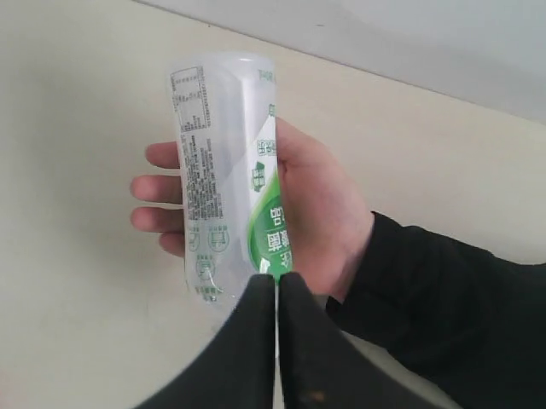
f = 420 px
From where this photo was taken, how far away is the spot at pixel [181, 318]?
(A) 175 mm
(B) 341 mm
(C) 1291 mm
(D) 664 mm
(B)
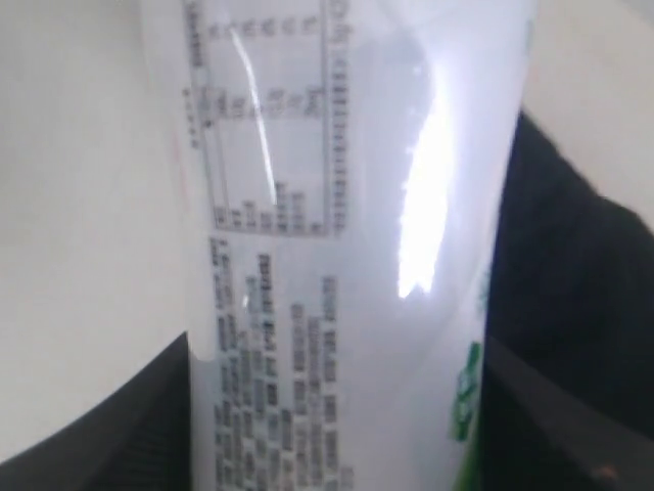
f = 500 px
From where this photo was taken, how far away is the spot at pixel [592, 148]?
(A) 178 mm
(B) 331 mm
(B)
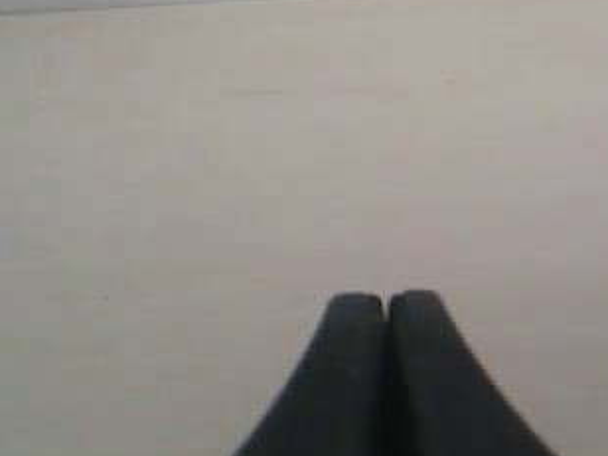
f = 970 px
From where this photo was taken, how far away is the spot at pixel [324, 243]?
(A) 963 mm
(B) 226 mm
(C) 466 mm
(C)
